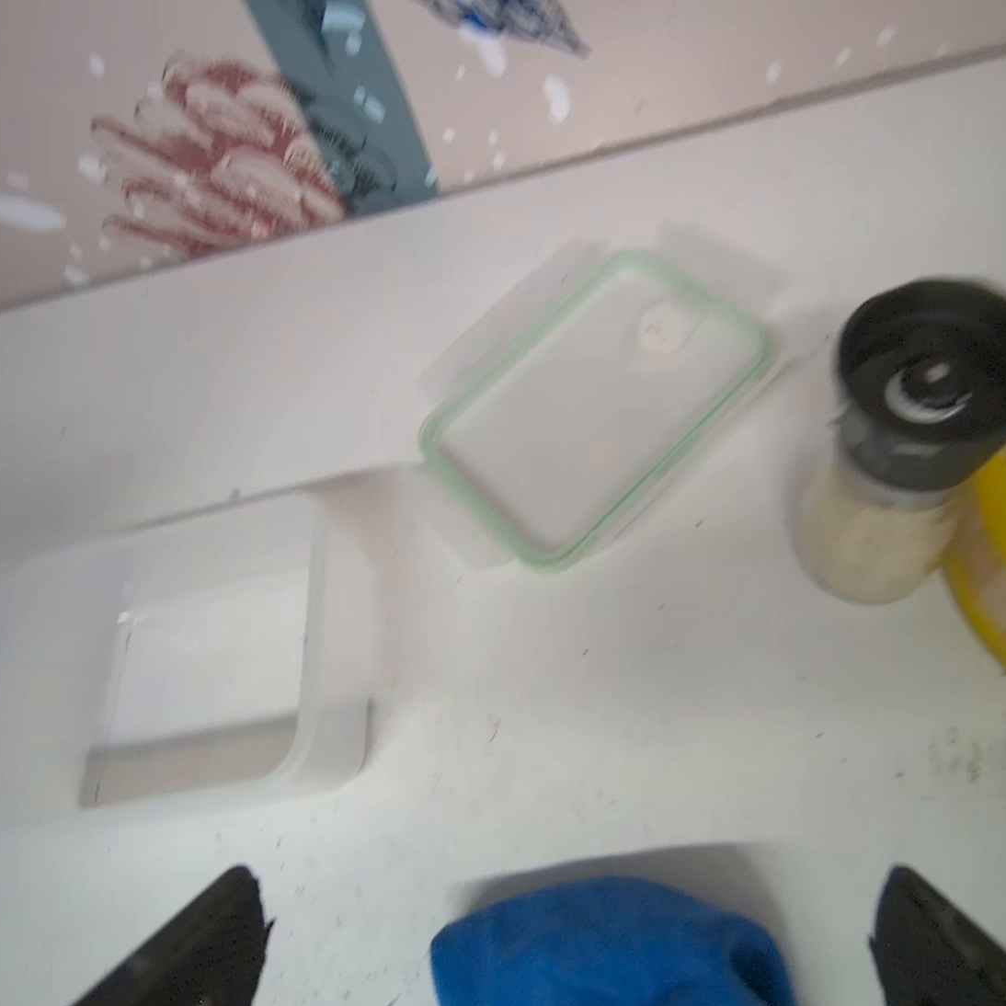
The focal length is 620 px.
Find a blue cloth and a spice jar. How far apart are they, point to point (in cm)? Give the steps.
Blue cloth: at (611, 994), depth ≈ 22.4 cm
Spice jar: at (943, 354), depth ≈ 21.1 cm
Gap in the image plane ≈ 24.0 cm
Depth gap = 22.4 - 21.1 = 1.3 cm
Straight-line distance = √(gap in the image plane² + depth gap²) = √(24.0² + 1.3²) = 24.0 cm
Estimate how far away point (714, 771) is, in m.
0.28
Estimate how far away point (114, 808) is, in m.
0.33
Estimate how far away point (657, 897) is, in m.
0.25
